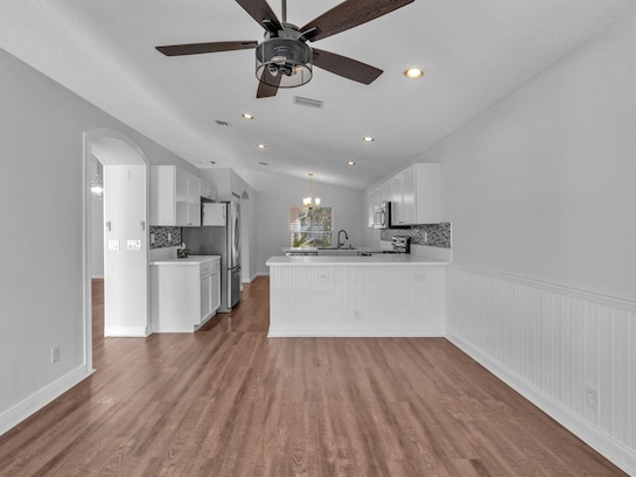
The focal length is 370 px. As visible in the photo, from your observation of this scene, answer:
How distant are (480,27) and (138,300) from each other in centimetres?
424

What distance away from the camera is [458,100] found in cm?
324

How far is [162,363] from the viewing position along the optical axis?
3.47 m

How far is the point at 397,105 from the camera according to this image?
341 cm

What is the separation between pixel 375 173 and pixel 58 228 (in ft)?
17.7

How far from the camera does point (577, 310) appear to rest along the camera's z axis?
2.37 metres

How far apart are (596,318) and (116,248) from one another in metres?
4.54

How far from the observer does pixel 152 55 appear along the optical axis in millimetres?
2614

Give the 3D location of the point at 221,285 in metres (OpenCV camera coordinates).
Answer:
(-1.51, 0.72, 5.69)

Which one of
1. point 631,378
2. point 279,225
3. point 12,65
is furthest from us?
point 279,225

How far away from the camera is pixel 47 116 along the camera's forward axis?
2.70 m

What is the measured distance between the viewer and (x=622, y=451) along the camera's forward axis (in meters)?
2.03

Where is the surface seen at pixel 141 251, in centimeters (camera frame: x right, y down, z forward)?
(-211, 15, 434)

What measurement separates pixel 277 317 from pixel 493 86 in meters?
3.12

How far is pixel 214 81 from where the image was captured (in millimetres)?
3078

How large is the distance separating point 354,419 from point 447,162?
2.99 m

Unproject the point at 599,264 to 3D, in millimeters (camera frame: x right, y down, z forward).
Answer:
(1597, 146, 2218)

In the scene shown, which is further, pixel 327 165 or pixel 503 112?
pixel 327 165

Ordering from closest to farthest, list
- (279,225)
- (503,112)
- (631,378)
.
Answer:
1. (631,378)
2. (503,112)
3. (279,225)

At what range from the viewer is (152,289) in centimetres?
452

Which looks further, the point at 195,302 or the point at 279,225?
the point at 279,225

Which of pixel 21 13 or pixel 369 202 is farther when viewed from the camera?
pixel 369 202

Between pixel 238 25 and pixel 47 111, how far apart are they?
167 cm
